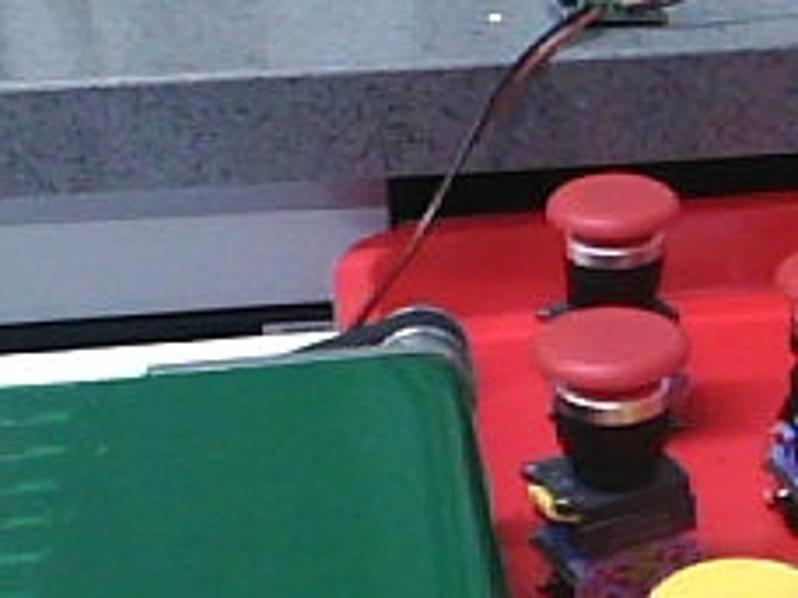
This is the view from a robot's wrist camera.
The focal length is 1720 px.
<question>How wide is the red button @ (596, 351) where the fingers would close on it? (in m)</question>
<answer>0.036</answer>
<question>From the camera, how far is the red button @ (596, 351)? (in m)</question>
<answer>0.407</answer>
